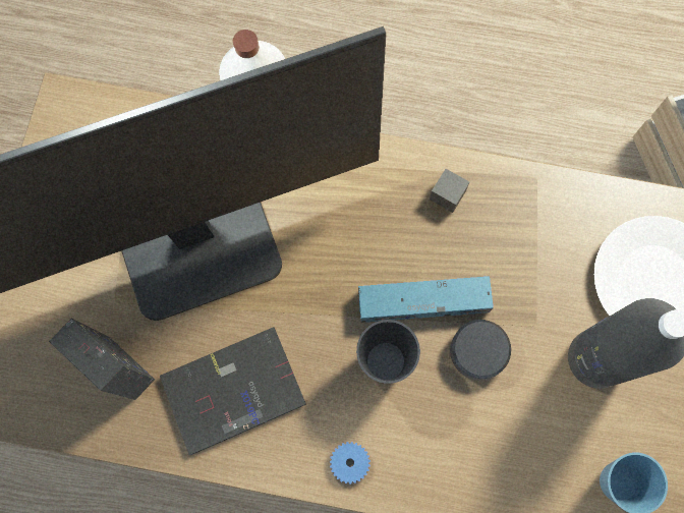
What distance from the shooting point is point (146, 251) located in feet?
4.046

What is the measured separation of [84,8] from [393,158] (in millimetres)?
1324

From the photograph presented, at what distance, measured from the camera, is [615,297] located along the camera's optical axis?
3.938ft

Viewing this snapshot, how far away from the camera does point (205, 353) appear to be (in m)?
1.205

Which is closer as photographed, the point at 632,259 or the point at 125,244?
the point at 125,244

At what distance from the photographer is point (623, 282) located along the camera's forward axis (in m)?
1.212

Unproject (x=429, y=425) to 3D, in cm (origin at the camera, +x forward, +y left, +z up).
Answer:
(117.2, -12.5, -24.3)

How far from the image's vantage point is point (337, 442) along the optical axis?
116.9cm

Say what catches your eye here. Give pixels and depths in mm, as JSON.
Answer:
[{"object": "book", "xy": [232, 391], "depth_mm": 1177}, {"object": "plate", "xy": [661, 269], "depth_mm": 1216}, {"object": "gear", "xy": [341, 462], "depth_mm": 1149}, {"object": "cup", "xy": [388, 351], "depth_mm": 1195}]

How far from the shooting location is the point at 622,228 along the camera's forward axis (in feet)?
3.993

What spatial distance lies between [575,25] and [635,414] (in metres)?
1.334

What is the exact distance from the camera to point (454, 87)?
84.33 inches

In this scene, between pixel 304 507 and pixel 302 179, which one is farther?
pixel 304 507

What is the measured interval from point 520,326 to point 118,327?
0.594 meters

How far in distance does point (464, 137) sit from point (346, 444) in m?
1.153

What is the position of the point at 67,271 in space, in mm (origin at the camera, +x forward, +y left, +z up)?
(1240, 411, -22)

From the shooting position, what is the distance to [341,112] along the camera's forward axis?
94.5 cm

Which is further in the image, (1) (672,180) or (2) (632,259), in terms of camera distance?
(1) (672,180)
